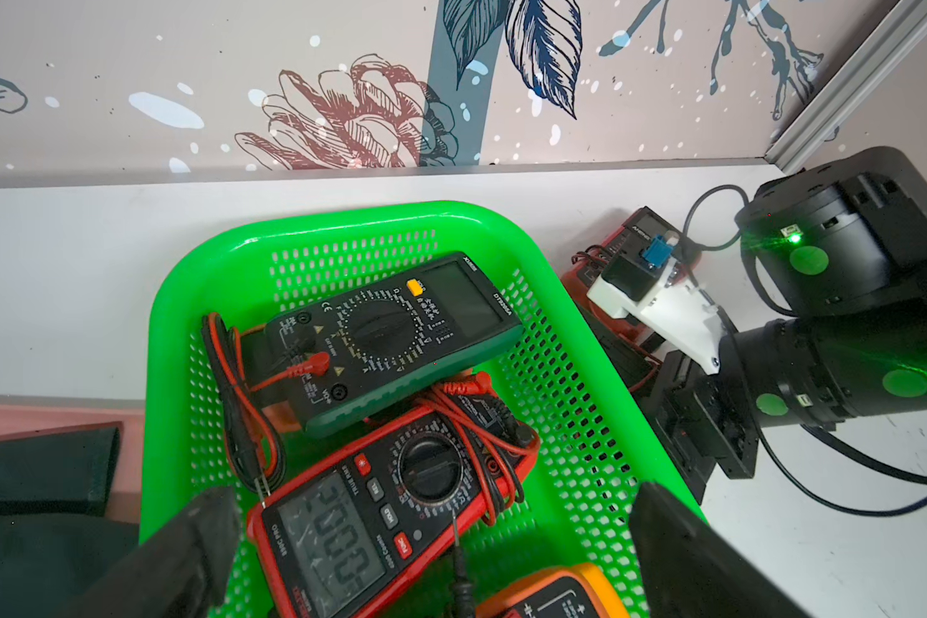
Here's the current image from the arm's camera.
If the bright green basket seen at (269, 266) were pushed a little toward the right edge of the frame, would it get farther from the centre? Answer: No
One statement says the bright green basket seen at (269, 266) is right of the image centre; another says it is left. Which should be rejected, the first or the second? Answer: The first
